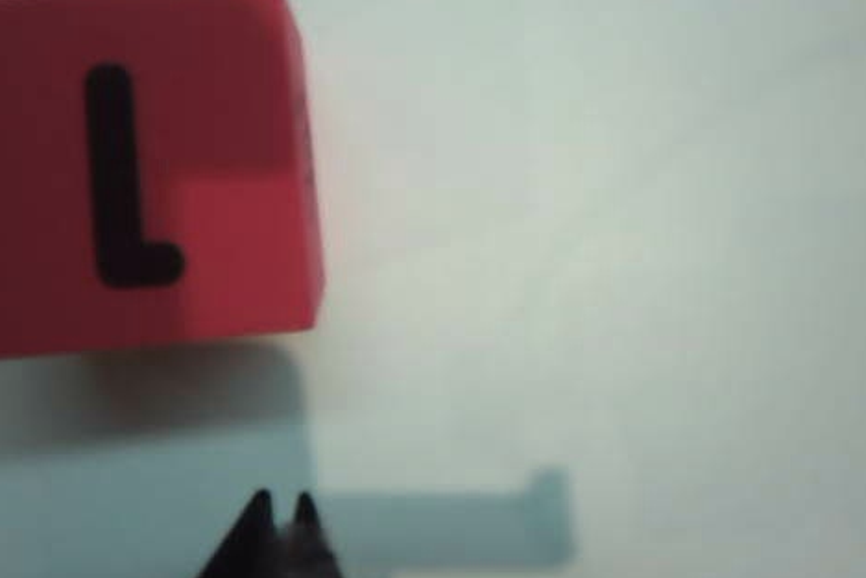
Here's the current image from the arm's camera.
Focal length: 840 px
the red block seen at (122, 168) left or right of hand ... Left.
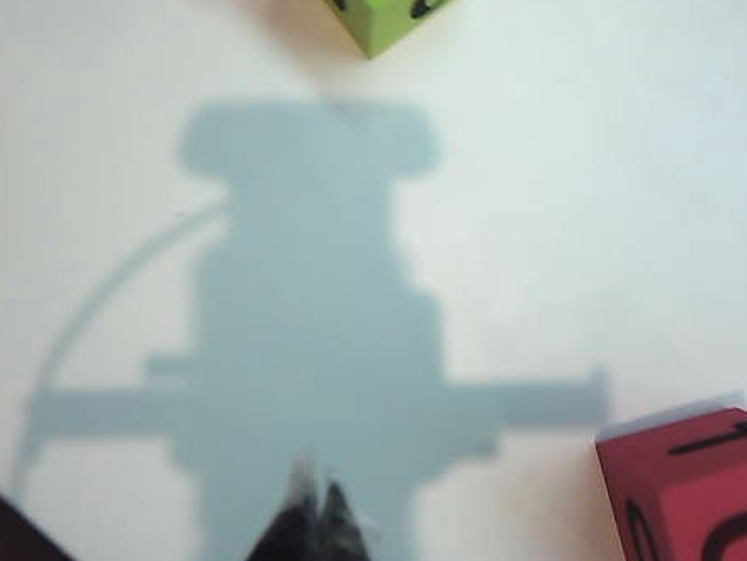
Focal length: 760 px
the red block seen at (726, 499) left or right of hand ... Right.
